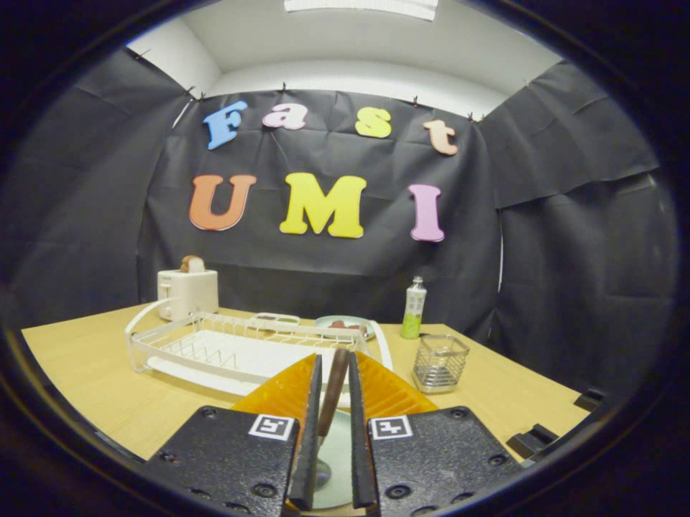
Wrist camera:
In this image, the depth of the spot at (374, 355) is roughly 497 millimeters.
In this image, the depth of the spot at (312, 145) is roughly 948 millimeters.
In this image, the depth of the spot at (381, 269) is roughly 951 millimeters.
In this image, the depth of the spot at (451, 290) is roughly 960 millimeters.
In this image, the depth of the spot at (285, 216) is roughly 914 millimeters.
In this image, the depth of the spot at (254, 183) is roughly 898 millimeters.
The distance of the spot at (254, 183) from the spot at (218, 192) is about 173 millimeters.
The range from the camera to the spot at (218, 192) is 865 millimeters.
